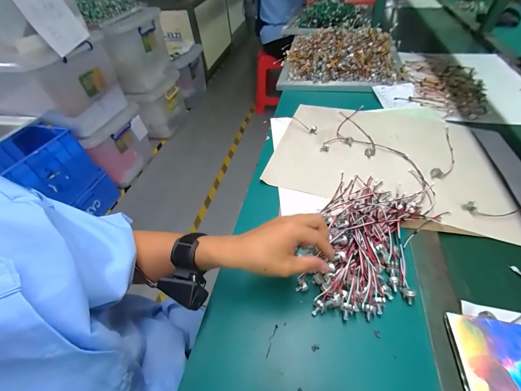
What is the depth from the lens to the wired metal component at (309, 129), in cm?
65.6
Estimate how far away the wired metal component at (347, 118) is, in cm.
62.2
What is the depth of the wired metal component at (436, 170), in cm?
53.0
